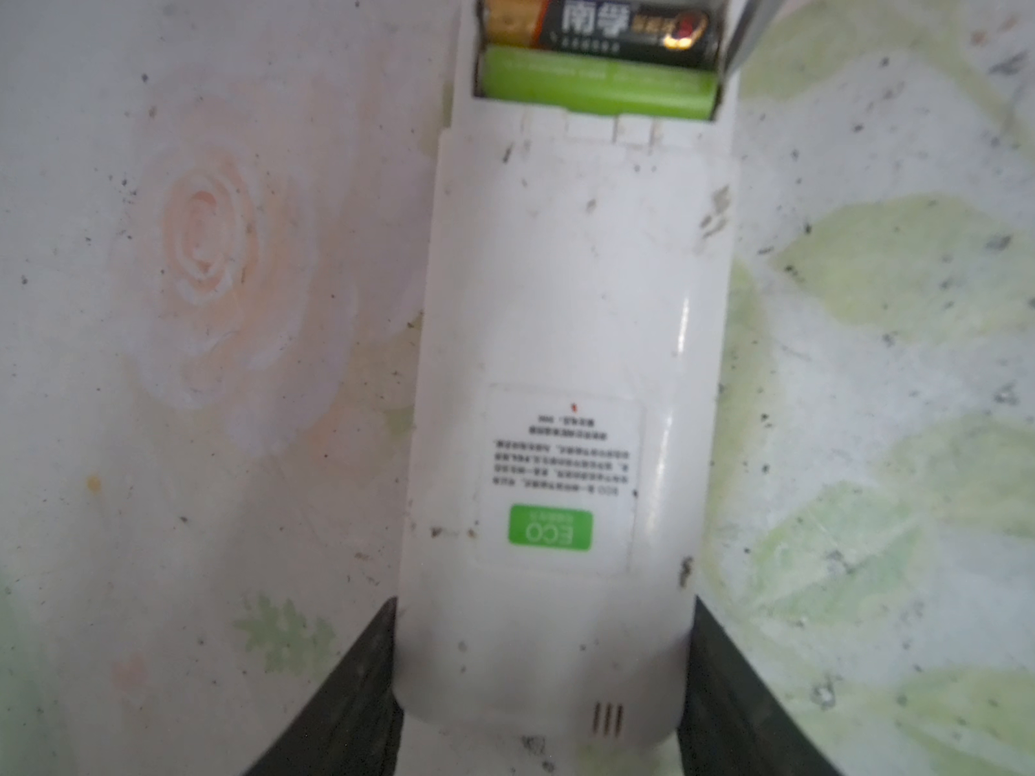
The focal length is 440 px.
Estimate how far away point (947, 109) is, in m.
0.080
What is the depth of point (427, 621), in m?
0.079
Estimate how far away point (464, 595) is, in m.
0.078
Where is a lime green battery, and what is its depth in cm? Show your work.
Location: (588, 85)
Edge pixels: (479, 71), (714, 100)
Apparent size = √((714 − 479)² + (100 − 71)²) = 237 px
Actual size ≈ 4.2 cm
Depth = focal length × actual size / apparent size = 440 × 4.2 / 237 = 7.8 cm
